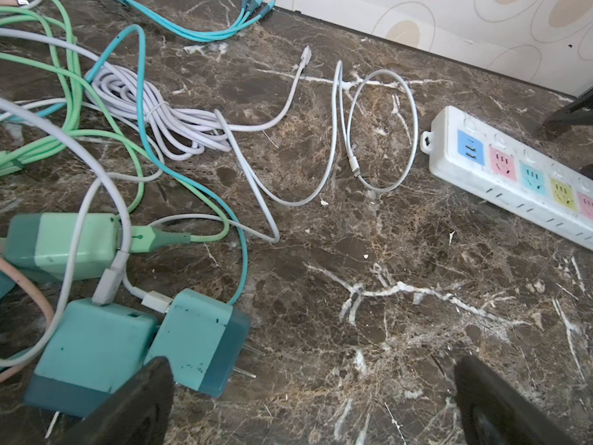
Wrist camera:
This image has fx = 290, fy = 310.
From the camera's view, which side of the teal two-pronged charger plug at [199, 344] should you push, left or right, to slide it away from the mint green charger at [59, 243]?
left
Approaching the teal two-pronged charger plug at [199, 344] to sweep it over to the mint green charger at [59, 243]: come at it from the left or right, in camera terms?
right
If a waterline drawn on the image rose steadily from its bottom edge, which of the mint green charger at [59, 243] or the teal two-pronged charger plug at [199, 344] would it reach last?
the mint green charger
